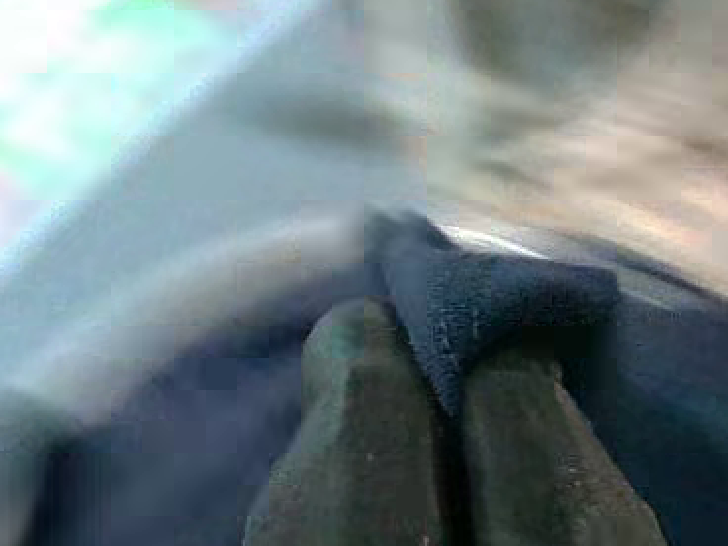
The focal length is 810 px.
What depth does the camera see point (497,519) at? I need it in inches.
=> roughly 2.4 inches
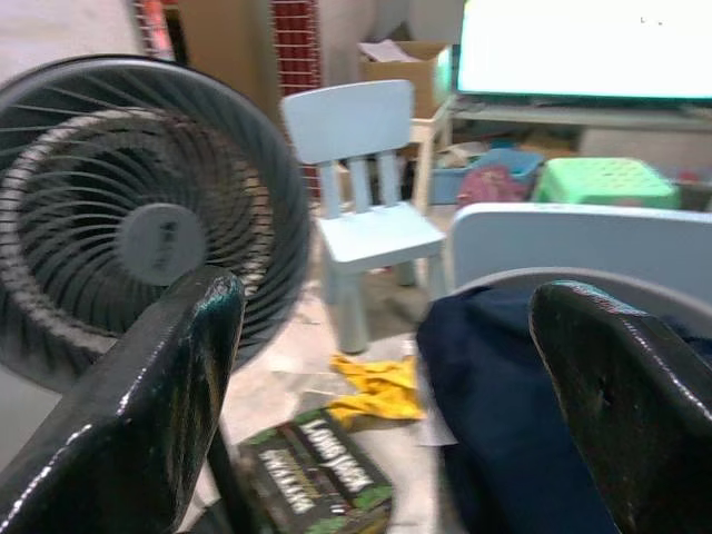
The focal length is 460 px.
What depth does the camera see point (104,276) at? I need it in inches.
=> roughly 13.3 inches
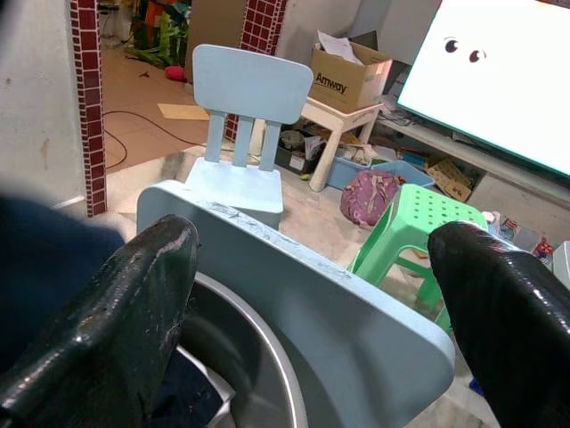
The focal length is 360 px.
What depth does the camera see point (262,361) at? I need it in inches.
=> roughly 13.0 inches
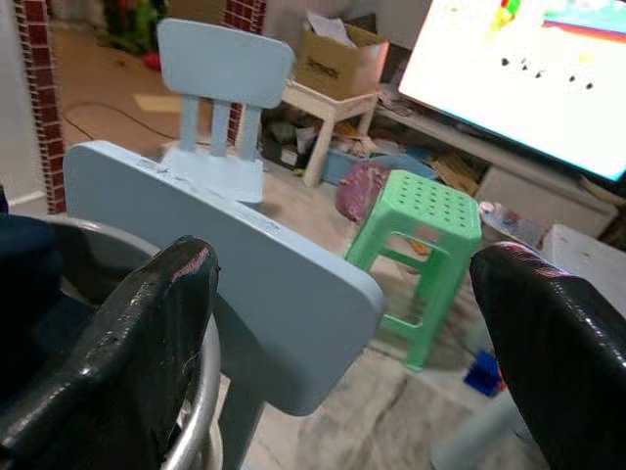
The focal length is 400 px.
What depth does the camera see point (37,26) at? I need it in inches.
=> roughly 37.9 inches
